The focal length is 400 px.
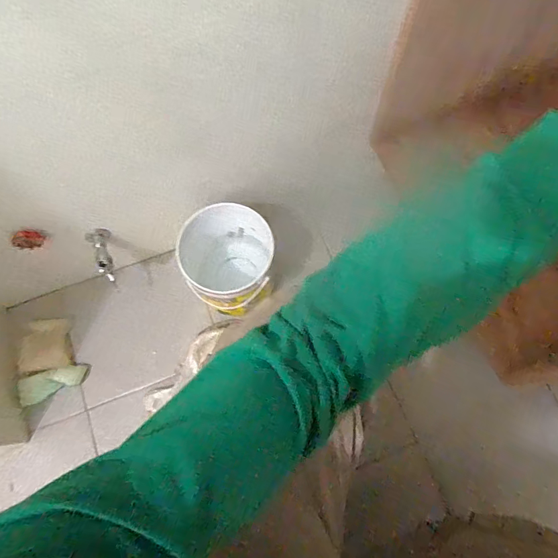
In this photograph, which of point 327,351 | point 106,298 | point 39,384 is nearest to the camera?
point 327,351

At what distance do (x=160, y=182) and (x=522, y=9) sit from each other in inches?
27.29

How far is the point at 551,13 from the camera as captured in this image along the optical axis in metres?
0.596

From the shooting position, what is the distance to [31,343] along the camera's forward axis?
0.856 metres

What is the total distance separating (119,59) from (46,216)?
0.344m

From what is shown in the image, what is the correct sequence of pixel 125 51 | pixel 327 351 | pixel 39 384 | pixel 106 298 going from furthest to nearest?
pixel 106 298, pixel 39 384, pixel 125 51, pixel 327 351

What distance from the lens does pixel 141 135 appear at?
2.514 feet

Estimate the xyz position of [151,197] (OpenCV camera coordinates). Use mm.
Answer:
(-271, -173, 857)

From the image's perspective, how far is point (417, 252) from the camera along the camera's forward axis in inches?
10.50

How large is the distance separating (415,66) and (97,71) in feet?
1.716

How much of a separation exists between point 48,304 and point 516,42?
3.301ft

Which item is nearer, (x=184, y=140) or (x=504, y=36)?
(x=504, y=36)

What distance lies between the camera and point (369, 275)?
280 mm

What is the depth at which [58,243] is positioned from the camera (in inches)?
34.22

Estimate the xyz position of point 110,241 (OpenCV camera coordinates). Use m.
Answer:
(-0.342, -0.077, 0.825)

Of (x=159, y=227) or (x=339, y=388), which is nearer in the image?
(x=339, y=388)

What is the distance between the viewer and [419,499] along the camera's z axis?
0.776m

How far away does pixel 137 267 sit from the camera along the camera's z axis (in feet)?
2.893

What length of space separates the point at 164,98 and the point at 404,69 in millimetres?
430

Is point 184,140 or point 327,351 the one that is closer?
point 327,351

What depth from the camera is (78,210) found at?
827mm

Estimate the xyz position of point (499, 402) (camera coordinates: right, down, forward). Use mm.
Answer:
(461, 256, 844)

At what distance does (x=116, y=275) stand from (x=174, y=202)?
0.198 meters
